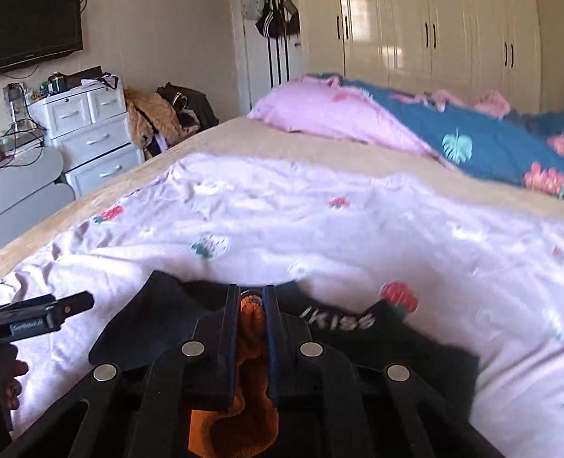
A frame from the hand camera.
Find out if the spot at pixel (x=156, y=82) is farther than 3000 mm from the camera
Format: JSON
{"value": false}
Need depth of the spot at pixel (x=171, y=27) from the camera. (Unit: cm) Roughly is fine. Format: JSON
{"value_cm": 193}
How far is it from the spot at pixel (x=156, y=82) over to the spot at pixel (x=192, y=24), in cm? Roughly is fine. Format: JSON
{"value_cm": 83}
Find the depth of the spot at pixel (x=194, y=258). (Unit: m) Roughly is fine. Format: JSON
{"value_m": 0.42}
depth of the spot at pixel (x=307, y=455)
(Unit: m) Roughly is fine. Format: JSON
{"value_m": 0.19}
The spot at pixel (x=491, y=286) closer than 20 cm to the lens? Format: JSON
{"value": false}
